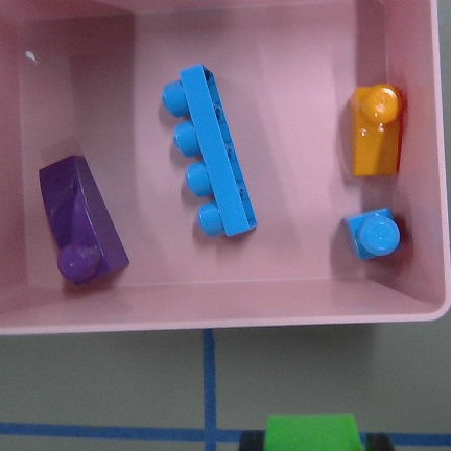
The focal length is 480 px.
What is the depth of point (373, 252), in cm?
32.9
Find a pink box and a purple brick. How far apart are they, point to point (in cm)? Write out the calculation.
Pink box: pixel (191, 317), depth ≈ 29.7 cm
Purple brick: pixel (80, 216), depth ≈ 36.1 cm
Difference in the image plane ≈ 11.1 cm
Depth difference = 36.1 − 29.7 = 6.4 cm
Distance = √(difference in the image plane² + depth difference²) = √(11.1² + 6.4²) = 12.8 cm
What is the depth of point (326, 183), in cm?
38.8
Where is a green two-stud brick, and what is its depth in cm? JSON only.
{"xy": [310, 432], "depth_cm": 15.8}
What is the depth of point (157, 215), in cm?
39.4
